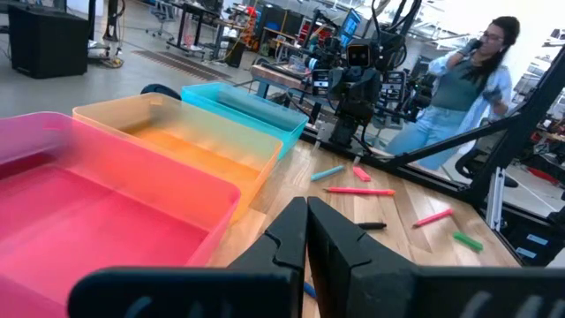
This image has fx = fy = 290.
Find the left/right offset of the pink bin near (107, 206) relative to the tips of the gripper. Tell me briefly.
Looks like 21.1 centimetres to the left.

Given the gripper's current pointing direction, how far ahead of the fingertips is the pink bin? Tell me briefly.
18.7 centimetres or so.

